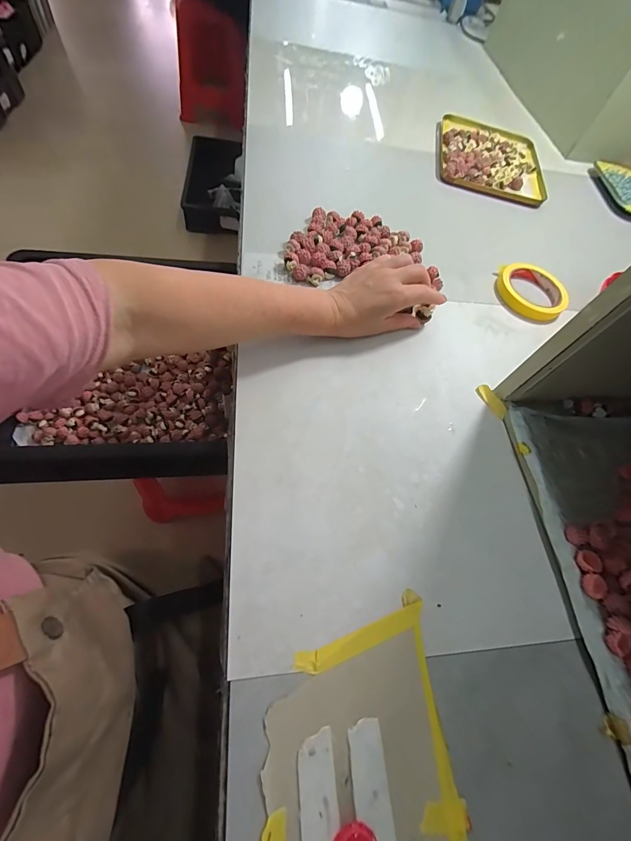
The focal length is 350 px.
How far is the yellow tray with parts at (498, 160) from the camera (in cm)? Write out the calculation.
Endpoints: (437, 146), (543, 177)
Actual span: about 21.2 cm
Apparent span = sqrt((543 - 437)^2 + (177 - 146)^2) = 110 px
Distance from the camera = focal length * actual span / apparent span = 350 * 21.2 / 110 = 67.5 cm
